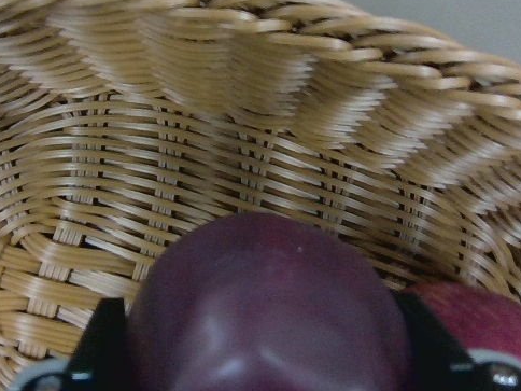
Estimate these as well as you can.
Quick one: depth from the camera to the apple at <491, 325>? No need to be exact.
15cm
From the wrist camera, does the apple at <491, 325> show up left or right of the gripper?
Right
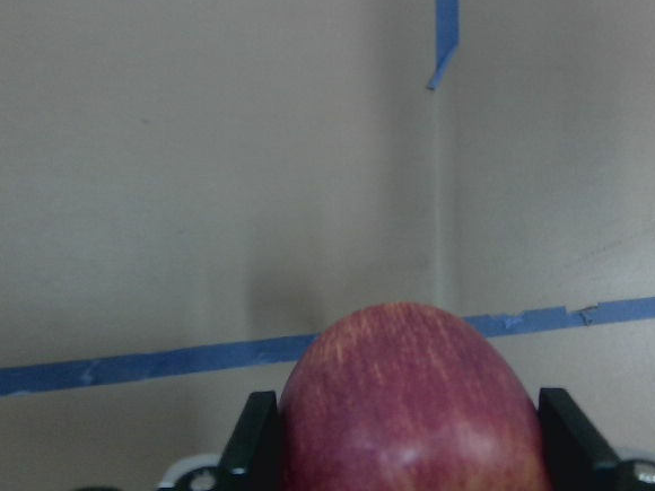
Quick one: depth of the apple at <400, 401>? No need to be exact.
15cm
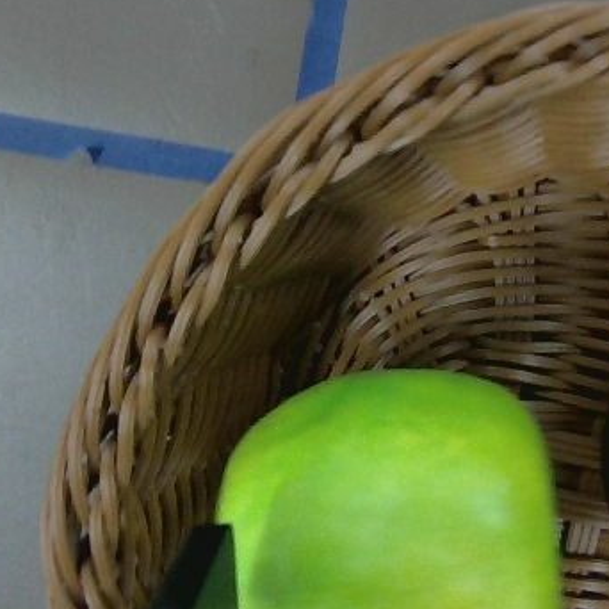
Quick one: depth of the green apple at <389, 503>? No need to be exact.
16cm
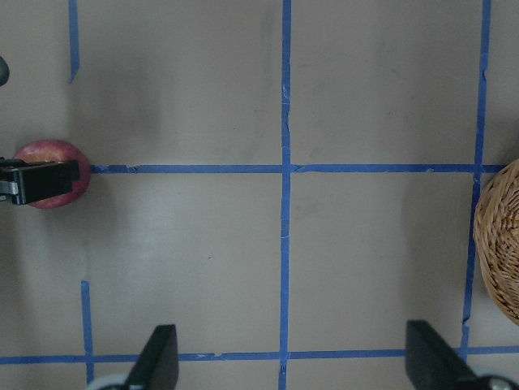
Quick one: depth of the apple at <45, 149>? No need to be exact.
40cm
